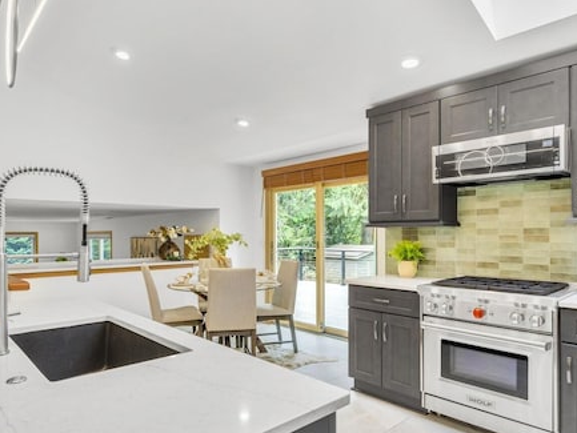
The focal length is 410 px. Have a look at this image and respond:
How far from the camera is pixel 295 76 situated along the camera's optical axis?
3.31 m

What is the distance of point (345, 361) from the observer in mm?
3960

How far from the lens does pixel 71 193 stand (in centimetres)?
402

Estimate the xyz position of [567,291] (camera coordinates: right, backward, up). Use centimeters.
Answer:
(165, -259, -45)

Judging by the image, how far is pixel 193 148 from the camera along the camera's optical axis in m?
5.05

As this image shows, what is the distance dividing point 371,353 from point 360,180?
7.14 feet

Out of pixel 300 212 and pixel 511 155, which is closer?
pixel 511 155

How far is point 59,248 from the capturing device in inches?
345

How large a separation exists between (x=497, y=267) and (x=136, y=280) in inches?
147

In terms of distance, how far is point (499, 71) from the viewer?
9.13ft

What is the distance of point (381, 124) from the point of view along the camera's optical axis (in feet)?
11.1

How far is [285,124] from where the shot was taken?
417 cm

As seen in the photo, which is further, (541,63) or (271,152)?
(271,152)

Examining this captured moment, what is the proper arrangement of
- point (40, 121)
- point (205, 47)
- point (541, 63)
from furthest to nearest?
point (40, 121) > point (205, 47) > point (541, 63)

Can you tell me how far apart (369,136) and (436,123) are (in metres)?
0.58

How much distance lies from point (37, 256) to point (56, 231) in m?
8.48

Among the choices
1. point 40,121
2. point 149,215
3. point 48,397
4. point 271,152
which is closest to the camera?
point 48,397

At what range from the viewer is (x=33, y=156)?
3.75 metres

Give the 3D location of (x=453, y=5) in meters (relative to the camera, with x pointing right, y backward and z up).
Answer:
(0.90, -2.32, 1.16)

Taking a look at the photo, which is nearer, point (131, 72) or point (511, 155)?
point (511, 155)

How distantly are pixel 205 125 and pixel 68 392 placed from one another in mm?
3856

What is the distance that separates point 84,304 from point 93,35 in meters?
2.18

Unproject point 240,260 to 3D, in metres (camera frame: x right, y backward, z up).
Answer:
(-0.69, -5.62, -0.61)
